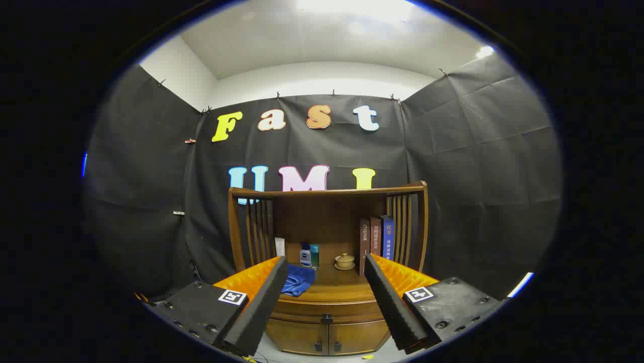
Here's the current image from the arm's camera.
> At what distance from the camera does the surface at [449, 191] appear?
The range from the camera to the surface at [449, 191] is 31.2 in.
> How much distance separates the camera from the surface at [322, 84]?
From the viewpoint of this photo, the surface at [322, 84] is 50.9 in away.
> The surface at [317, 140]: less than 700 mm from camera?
Nope.
